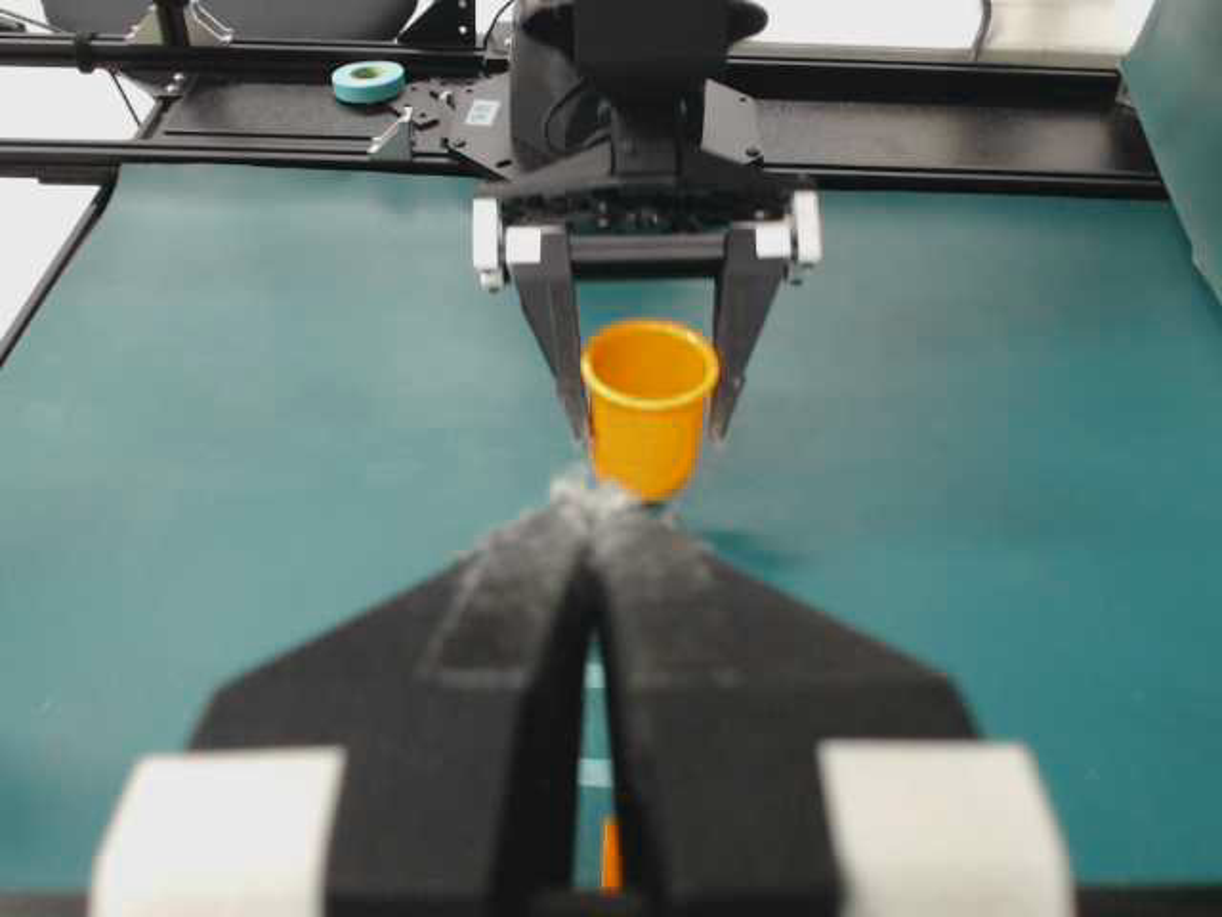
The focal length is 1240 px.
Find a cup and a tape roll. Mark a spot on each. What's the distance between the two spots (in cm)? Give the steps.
Cup: pixel (650, 405), depth ≈ 47.1 cm
Tape roll: pixel (367, 81), depth ≈ 90.2 cm
Difference in the image plane ≈ 32.2 cm
Depth difference = 90.2 - 47.1 = 43.1 cm
Straight-line distance = √(difference in the image plane² + depth difference²) = √(32.2² + 43.1²) = 53.8 cm
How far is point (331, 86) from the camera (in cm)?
93.0
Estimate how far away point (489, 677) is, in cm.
7.3
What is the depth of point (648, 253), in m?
0.48
